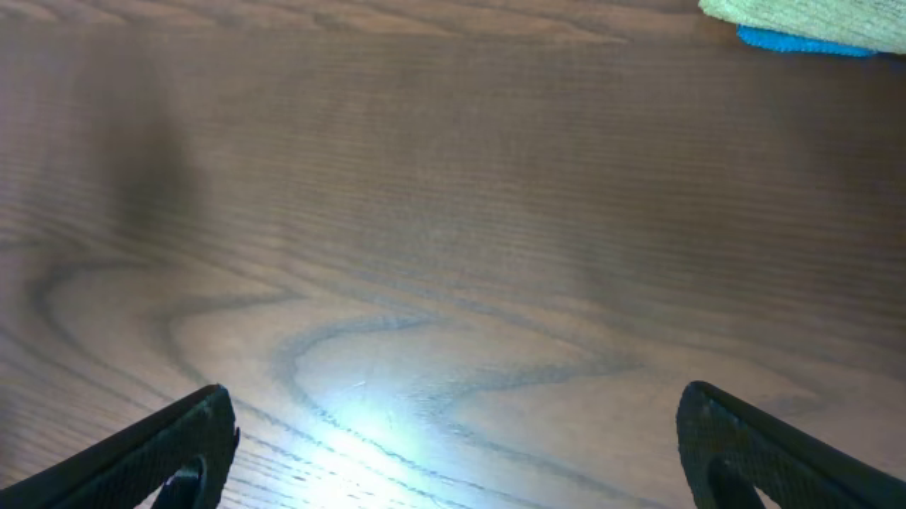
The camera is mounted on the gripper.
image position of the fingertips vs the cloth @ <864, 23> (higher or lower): Lower.
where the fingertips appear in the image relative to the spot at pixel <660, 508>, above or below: Above.
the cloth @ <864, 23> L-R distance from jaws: Right: 19.1 cm.
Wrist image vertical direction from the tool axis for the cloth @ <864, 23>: Up.
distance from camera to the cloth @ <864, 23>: 21.2 cm.
